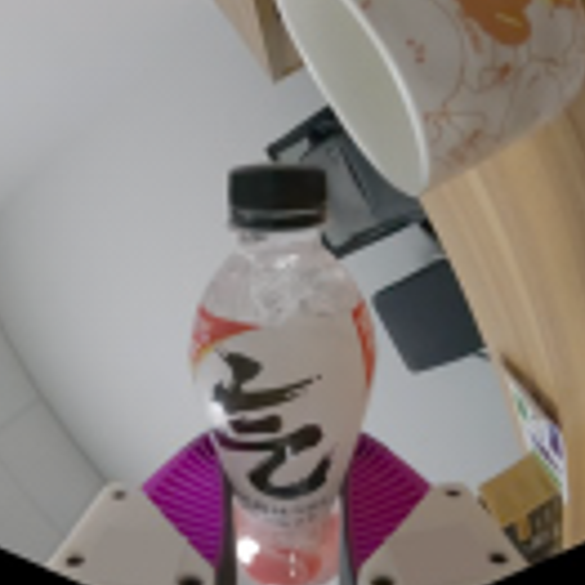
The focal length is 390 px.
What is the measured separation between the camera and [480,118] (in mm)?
81

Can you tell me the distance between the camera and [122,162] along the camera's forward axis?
59.68 inches

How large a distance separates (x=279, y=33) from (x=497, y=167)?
29.62 inches

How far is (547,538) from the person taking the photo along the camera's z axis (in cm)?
38.9

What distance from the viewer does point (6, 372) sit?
5.327 ft

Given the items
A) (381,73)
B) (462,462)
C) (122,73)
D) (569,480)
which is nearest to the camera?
(381,73)

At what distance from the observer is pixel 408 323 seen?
4.417 ft

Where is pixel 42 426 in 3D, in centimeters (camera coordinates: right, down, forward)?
(-134.2, 73.6, 169.6)

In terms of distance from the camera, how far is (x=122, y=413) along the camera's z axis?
5.879ft

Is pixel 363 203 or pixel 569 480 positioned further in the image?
pixel 363 203

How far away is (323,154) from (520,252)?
813 mm

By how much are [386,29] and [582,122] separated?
0.11m

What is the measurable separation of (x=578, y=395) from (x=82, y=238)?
1.84m

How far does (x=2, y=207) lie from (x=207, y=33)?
51.93 inches

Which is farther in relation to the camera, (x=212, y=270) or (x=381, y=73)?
(x=212, y=270)

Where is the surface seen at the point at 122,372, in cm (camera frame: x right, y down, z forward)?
(-81.7, 39.3, 173.8)

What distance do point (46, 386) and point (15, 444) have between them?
1.363 feet

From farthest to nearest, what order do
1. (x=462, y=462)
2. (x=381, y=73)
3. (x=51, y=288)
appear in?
(x=462, y=462) > (x=51, y=288) > (x=381, y=73)

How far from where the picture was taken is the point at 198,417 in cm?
177.1

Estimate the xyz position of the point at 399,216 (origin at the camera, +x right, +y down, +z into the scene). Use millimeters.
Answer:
(289, -203, 1011)

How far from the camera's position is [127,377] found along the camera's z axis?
5.714ft

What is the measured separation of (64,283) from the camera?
1.65m

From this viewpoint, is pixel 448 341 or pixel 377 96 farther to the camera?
pixel 448 341
